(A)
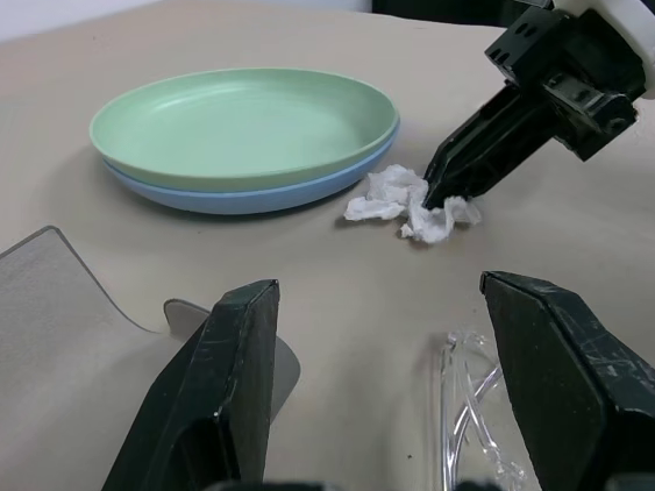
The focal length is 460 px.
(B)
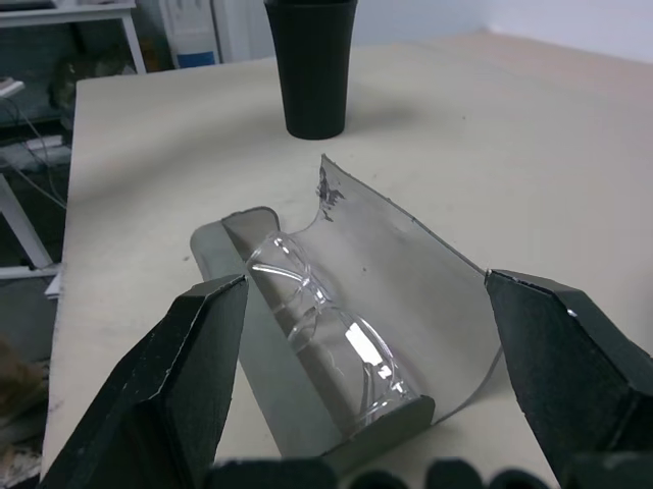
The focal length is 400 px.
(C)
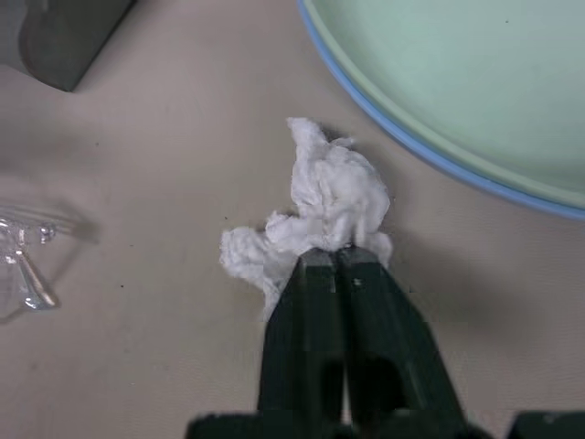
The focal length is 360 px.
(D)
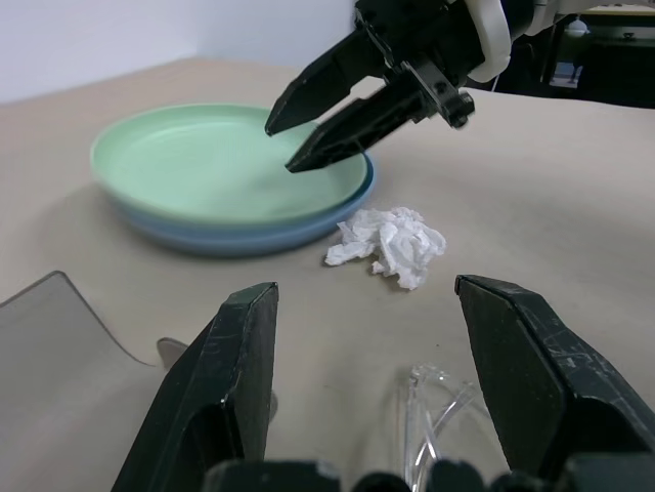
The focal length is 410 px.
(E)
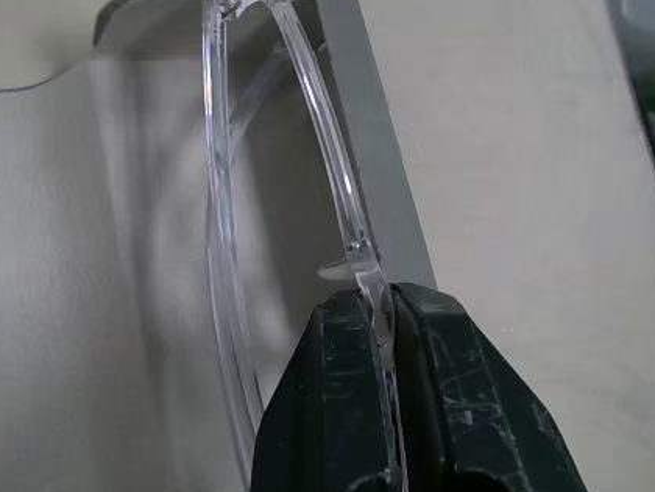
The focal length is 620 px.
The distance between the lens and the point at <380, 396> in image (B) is 16.7 centimetres.
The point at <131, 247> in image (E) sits 13.8 centimetres from the camera.
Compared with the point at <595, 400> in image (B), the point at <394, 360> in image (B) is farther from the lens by 12.0 centimetres.
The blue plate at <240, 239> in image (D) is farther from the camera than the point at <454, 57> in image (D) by 4.5 centimetres.
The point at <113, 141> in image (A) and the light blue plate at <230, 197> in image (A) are 11.0 centimetres apart.
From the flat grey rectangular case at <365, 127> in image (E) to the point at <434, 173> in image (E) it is 5.4 centimetres.
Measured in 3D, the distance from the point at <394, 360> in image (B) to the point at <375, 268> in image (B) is 5.9 centimetres.
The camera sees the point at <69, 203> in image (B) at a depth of 31.6 centimetres.
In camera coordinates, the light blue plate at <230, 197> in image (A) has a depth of 22.8 centimetres.
